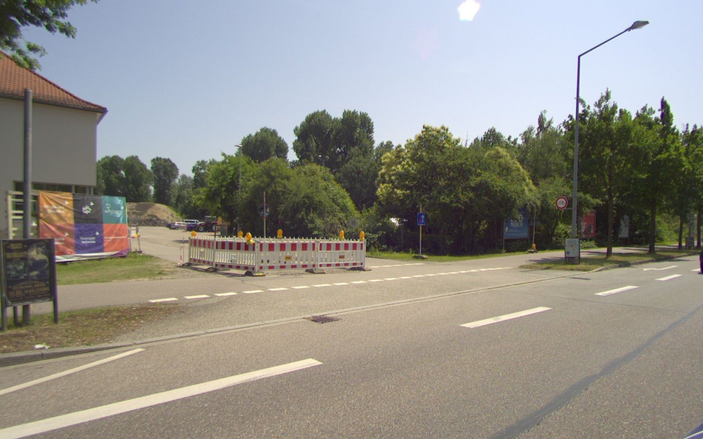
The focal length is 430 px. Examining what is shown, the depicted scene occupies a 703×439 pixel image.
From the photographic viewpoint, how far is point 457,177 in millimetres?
28835

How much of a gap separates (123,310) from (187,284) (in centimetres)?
347

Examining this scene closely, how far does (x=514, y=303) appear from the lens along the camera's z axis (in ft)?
30.3

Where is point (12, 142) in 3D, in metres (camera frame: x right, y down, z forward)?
(-18.91, -4.13, 23.86)

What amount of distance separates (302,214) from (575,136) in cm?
1737

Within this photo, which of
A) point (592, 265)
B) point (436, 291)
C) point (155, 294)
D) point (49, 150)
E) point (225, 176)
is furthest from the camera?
point (225, 176)

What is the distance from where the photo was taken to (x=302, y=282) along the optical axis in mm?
11777

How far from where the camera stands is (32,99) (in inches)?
242

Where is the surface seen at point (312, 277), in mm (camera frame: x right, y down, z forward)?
(-1212, 1707, 13118)

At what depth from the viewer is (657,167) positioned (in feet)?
96.4

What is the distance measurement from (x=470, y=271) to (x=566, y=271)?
4367mm

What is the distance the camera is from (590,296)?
33.8 feet

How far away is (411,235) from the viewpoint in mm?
28628

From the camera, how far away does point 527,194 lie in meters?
34.3

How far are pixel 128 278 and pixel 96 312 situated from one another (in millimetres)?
5223

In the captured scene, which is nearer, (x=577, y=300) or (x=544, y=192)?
(x=577, y=300)

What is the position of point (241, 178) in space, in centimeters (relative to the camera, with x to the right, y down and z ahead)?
(-1034, -372, 4053)

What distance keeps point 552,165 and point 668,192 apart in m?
17.7

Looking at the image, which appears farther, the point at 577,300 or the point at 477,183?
the point at 477,183

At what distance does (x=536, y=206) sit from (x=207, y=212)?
29387 millimetres

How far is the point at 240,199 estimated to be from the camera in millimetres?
36494

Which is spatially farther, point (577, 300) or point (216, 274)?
point (216, 274)

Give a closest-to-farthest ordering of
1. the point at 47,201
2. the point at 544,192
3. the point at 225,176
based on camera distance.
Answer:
the point at 47,201 < the point at 544,192 < the point at 225,176
